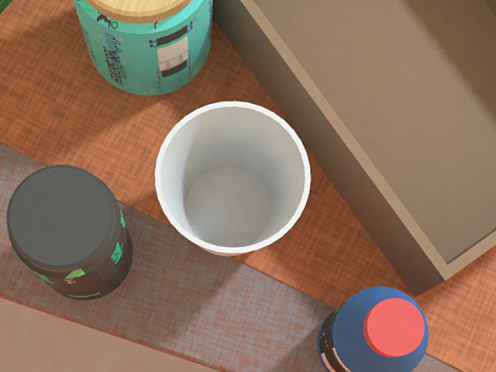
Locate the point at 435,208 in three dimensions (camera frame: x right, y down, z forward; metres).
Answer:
(0.124, 0.015, 0.714)

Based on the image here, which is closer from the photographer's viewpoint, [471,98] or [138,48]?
[138,48]

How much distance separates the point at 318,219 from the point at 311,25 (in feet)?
0.443

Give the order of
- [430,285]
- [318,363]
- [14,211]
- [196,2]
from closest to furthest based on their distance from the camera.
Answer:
[14,211] → [196,2] → [430,285] → [318,363]

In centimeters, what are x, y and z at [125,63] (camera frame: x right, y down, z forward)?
(-7.5, -7.5, 65.8)

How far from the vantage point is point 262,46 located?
665mm

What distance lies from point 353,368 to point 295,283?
0.383 feet

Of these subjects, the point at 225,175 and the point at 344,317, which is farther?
the point at 225,175

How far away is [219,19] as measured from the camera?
722 mm

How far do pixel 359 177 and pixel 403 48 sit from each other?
5.22 inches

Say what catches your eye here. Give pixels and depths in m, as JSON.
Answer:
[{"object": "cup", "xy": [232, 177], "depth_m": 0.712}]

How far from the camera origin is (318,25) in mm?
738

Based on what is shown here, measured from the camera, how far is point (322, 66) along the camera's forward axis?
732mm

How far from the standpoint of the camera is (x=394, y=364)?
582 millimetres

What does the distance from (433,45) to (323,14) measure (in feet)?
0.257

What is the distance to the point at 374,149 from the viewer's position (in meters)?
0.721

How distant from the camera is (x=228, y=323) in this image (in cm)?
69.7

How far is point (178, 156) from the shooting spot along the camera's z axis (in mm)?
645
